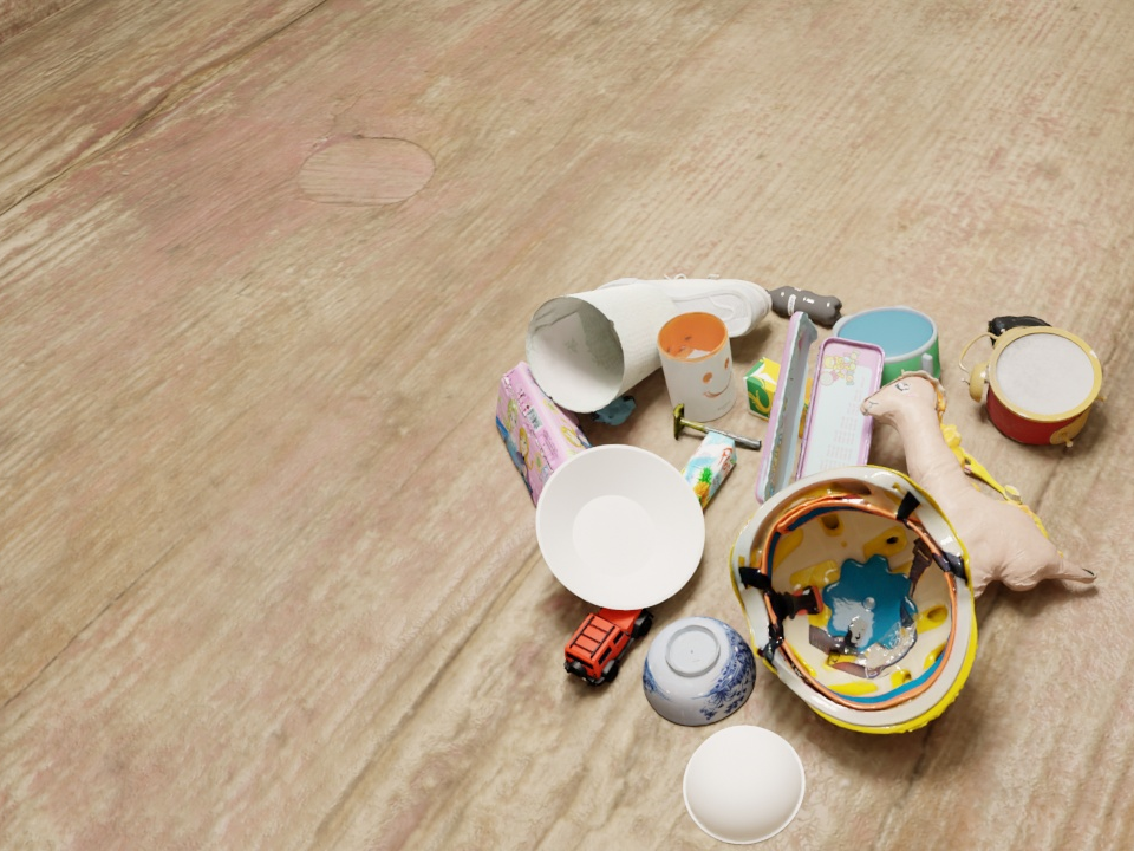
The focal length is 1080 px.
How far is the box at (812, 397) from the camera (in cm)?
114.9
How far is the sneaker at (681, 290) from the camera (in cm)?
136.9
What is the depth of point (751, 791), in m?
0.941
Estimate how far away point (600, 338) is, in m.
1.208
